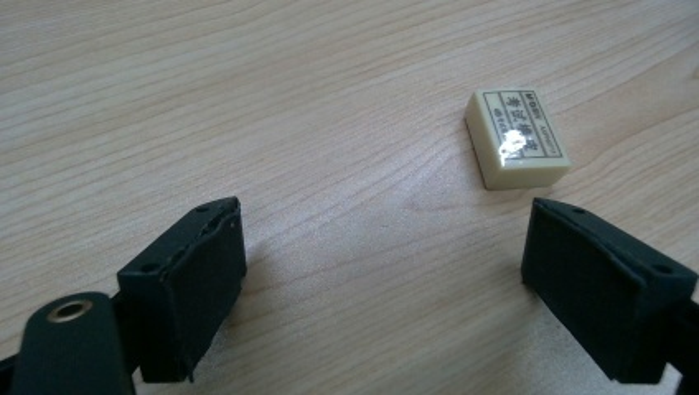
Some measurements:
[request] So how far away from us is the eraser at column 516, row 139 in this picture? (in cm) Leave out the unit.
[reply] 11.0
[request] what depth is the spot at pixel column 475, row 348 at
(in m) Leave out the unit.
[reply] 0.094
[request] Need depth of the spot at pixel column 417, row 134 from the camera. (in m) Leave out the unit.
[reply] 0.126
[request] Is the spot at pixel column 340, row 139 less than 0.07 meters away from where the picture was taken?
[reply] No.
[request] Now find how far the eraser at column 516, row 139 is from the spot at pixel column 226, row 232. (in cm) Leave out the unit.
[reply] 8.8
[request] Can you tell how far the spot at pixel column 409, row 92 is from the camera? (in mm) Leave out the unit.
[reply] 135
